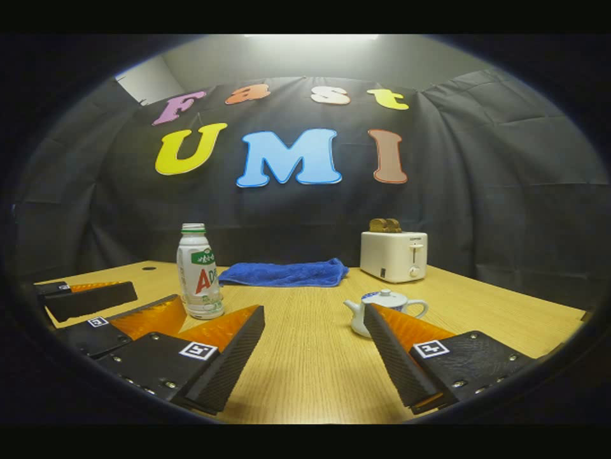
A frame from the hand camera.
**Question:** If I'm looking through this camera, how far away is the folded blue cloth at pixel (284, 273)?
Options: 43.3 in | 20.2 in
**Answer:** 20.2 in

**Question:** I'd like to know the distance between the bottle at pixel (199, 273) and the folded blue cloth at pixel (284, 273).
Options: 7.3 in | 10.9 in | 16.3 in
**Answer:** 10.9 in

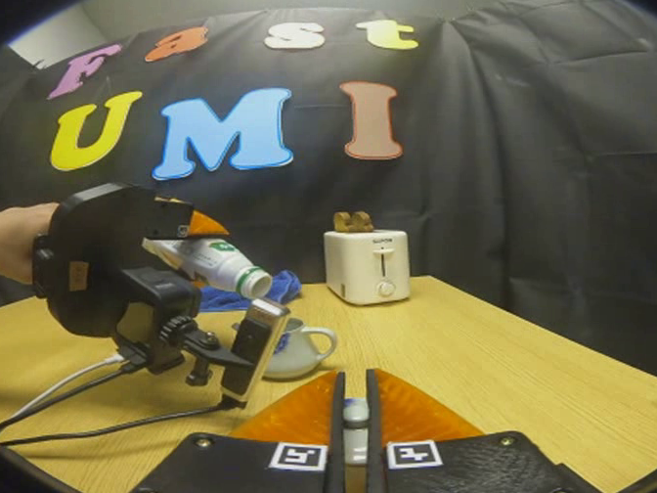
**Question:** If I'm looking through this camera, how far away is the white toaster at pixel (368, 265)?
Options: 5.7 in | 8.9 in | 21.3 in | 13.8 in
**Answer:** 21.3 in

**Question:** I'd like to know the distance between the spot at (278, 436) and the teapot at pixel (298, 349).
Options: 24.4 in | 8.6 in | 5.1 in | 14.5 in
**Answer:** 8.6 in

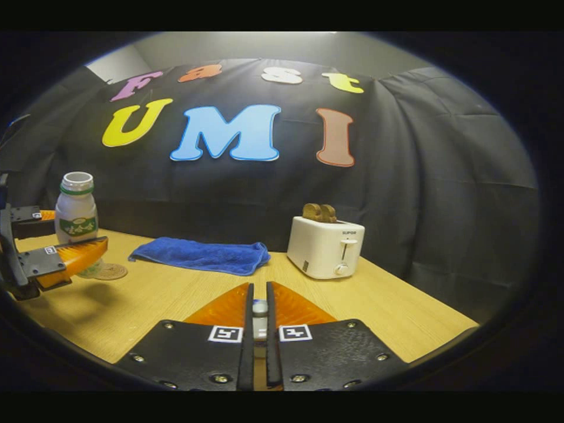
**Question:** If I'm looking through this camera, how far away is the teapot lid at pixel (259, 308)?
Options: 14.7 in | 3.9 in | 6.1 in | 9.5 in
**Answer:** 3.9 in

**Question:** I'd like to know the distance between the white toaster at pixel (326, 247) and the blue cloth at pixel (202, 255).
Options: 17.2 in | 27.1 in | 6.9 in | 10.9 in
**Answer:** 10.9 in

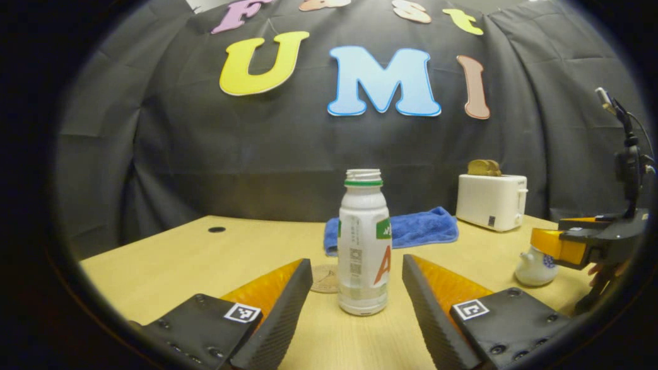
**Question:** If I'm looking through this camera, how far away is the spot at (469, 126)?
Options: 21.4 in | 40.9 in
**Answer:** 21.4 in

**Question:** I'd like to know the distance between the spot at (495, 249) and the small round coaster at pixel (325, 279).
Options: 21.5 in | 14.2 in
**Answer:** 14.2 in

